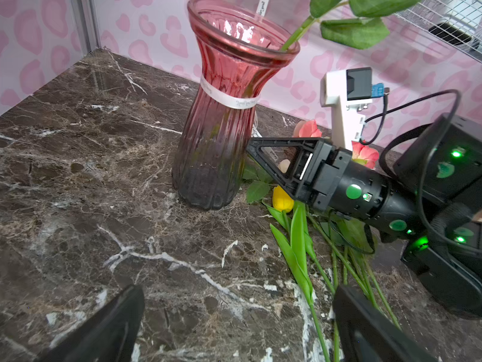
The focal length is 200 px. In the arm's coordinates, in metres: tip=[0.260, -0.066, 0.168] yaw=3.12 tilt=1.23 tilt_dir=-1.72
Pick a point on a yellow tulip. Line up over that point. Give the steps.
Yellow tulip: at (283, 202)
Going straight down, the gripper lands at: (185, 339)
Error right in the picture ~ 0.119 m
Error up in the picture ~ 0.164 m
Picture right, in the arm's axes = (cos(yaw), sin(yaw)) = (cos(3.12), sin(3.12)) = (-1.000, 0.022)
Picture up, in the arm's axes = (-sin(yaw), cos(yaw)) = (-0.022, -1.000)
Move = error right * picture right + error up * picture up = 0.119 * (-1.000, 0.022) + 0.164 * (-0.022, -1.000) = (-0.123, -0.161) m
New position = tip + move = (0.260, -0.066) + (-0.123, -0.161) = (0.137, -0.227) m
Length of the move = sqrt((-0.123)**2 + (-0.161)**2) = 0.203 m
Lined up before moving (within 0.02 m)? 0.203 >= 0.02, so no
